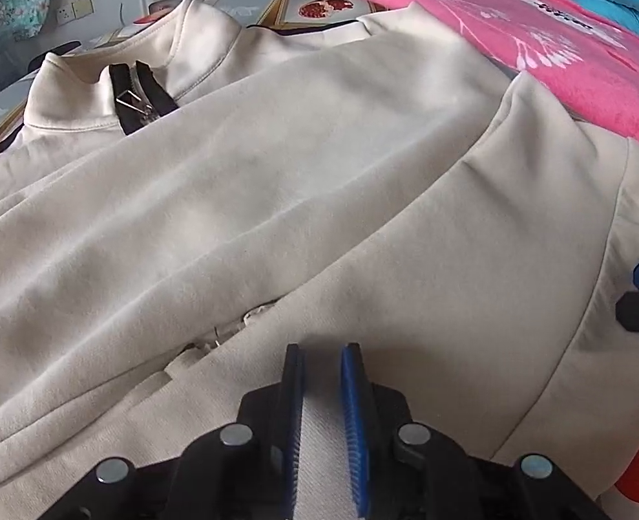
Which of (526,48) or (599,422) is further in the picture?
(526,48)

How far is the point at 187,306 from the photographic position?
0.123 metres

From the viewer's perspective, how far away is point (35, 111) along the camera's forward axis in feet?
0.734

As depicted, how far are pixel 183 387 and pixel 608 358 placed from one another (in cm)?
15.3

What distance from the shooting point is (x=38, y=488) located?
0.279 feet

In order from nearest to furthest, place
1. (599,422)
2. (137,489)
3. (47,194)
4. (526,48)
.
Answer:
(137,489) < (599,422) < (47,194) < (526,48)

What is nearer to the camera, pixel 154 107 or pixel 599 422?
pixel 599 422

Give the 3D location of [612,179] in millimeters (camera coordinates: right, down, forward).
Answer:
(164, -45, 175)

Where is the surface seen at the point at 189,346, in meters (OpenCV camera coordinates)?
(-0.042, 0.028, 0.123)

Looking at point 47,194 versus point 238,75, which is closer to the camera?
point 47,194

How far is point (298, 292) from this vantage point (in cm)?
13.2

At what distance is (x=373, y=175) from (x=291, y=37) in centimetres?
21.8

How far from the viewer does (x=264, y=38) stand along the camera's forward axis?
29.3cm

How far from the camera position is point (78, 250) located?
0.153 m

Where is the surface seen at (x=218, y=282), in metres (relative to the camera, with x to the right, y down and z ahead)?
(-0.034, 0.008, 0.130)

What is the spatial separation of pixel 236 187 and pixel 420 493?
0.495ft

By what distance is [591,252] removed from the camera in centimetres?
15.4

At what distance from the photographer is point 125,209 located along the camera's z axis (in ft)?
0.565

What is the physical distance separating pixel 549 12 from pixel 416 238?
673 mm

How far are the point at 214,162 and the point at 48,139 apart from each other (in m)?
0.146

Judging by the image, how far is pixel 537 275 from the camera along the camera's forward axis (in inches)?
5.70

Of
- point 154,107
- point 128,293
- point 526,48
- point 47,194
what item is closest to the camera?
point 128,293
